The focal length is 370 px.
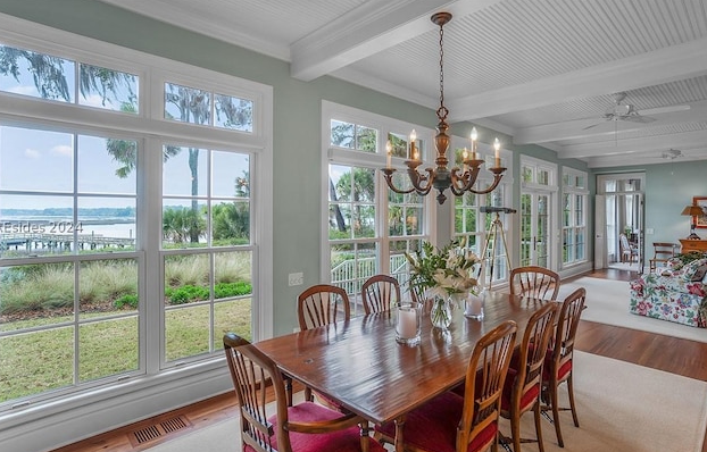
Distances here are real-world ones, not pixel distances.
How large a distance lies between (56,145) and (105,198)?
430 mm

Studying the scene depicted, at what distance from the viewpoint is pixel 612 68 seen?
3.72m

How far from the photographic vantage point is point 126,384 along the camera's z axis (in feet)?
8.70

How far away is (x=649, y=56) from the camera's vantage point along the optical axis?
11.4 ft

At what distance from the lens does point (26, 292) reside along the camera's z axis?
235cm

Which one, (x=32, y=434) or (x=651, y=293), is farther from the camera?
(x=651, y=293)

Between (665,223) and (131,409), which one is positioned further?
(665,223)

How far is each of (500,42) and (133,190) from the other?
3285mm

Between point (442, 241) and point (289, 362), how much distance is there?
3.68m

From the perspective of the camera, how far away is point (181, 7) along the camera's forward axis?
8.91 ft

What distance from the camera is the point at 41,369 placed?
2.41 m

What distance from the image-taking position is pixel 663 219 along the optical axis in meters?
9.50

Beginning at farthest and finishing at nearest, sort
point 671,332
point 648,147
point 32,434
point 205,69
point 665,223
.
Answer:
point 665,223 > point 648,147 > point 671,332 > point 205,69 > point 32,434

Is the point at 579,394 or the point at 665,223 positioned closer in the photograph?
the point at 579,394

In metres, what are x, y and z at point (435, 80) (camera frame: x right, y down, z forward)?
(0.94, -1.67, 4.24)

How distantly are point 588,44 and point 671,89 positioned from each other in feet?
6.80

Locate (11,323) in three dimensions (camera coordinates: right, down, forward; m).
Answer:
(-2.13, 0.61, 2.30)

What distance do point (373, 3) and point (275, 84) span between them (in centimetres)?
117

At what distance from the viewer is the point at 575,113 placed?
5609mm

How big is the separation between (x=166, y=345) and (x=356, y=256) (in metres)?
2.09

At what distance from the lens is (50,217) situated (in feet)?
7.98

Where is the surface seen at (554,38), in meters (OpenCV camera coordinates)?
(1.74, -1.63, 3.20)

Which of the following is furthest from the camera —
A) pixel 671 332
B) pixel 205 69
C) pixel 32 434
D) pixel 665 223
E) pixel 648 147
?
pixel 665 223
